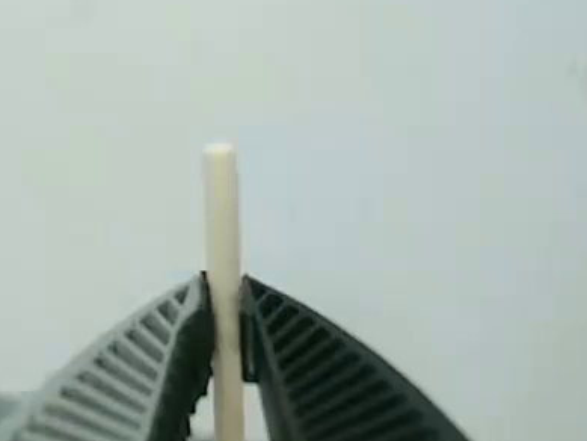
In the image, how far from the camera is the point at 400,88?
0.448 m

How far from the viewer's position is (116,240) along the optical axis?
510 millimetres

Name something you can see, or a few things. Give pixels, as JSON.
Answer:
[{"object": "chopstick", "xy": [222, 204]}]

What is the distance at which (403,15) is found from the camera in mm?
424

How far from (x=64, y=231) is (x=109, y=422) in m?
0.445

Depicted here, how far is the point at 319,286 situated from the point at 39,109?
0.789 feet

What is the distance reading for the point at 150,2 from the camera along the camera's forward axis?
425 mm

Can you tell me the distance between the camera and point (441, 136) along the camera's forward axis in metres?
0.463

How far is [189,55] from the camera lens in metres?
0.441

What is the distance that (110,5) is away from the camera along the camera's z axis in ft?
1.397

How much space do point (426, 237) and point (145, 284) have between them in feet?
0.703

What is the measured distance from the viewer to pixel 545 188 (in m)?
0.477

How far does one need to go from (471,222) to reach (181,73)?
0.229 meters

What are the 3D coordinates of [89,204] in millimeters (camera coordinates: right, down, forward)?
(-148, -11, 496)

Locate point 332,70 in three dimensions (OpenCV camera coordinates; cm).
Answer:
(2.6, -9.8, 44.4)
